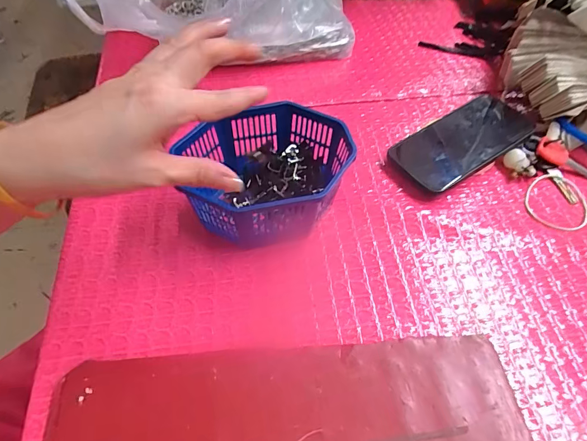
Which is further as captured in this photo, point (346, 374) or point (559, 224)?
point (559, 224)

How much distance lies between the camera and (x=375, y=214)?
37.5 centimetres

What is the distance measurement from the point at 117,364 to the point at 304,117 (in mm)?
259

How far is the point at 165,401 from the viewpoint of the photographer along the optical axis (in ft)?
0.84

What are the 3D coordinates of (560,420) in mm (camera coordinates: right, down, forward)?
(191, 143, 272)

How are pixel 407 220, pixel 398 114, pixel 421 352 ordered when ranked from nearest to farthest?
pixel 421 352, pixel 407 220, pixel 398 114

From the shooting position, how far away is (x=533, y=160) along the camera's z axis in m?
0.41

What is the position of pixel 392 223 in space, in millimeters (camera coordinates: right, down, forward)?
(97, 3, 371)

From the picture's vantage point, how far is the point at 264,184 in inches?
14.84

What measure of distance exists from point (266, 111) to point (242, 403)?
24.7 centimetres

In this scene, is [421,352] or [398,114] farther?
[398,114]

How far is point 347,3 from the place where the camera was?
0.61 m

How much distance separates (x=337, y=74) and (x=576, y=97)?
0.27m

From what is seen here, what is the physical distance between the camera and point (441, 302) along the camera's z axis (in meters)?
0.32

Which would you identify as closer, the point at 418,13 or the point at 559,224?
the point at 559,224

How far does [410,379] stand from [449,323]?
0.07m

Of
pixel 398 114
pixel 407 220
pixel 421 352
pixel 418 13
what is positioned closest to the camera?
pixel 421 352

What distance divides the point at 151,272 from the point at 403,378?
0.23 metres

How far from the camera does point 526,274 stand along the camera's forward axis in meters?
0.34

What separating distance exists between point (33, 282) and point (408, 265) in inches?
53.97

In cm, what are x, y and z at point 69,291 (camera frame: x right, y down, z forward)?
(-19.3, 6.1, 32.7)

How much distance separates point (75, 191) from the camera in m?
0.19

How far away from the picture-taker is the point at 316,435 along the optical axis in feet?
0.81
